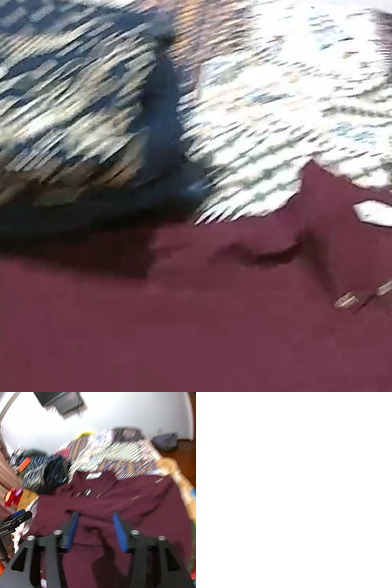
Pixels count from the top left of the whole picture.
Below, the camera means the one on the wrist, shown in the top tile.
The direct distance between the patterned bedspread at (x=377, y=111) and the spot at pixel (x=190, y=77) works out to 23.7 cm.
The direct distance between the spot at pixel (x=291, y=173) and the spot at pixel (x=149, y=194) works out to 13.8 cm.
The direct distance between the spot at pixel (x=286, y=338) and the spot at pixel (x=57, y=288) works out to 14.3 cm.
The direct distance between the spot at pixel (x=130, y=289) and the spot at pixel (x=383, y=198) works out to 22.5 cm.
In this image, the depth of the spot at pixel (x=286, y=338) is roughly 26.1 cm.
